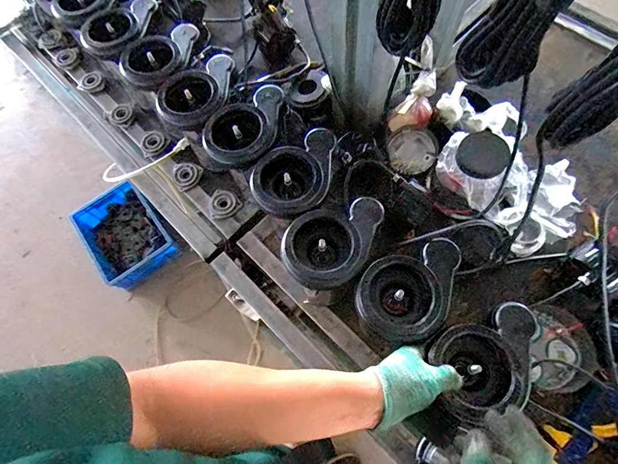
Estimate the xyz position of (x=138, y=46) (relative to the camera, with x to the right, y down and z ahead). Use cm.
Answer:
(-33.4, -36.4, 70.1)

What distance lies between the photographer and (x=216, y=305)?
1.437 m

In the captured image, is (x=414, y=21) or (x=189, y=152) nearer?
(x=414, y=21)

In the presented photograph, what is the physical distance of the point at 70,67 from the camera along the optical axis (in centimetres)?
92.9

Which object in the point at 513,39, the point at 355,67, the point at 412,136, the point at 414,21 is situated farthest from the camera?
the point at 412,136

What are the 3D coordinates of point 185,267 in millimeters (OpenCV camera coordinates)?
(-505, 146, 1458)

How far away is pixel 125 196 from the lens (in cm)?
154.4

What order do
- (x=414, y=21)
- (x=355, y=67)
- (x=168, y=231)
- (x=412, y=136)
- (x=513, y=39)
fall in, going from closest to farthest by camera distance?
(x=513, y=39), (x=414, y=21), (x=355, y=67), (x=412, y=136), (x=168, y=231)

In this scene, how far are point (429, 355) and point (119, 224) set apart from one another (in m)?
1.509

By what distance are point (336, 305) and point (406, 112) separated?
42.5cm

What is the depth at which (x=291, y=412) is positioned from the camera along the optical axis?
375 mm

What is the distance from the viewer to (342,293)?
24.86 inches

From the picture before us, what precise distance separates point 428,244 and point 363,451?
104.3cm

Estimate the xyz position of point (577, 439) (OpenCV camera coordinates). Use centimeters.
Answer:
(41.7, 32.1, 52.6)

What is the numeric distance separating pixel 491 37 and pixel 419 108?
381 millimetres

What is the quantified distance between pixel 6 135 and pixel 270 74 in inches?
63.11

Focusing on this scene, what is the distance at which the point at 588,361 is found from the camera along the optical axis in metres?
0.555

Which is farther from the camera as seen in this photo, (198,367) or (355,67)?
(355,67)

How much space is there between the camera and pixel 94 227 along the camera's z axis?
1.567 meters

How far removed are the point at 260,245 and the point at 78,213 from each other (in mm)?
1203

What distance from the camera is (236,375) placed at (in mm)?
380

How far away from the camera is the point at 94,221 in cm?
156.0

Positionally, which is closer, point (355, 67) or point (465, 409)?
point (465, 409)
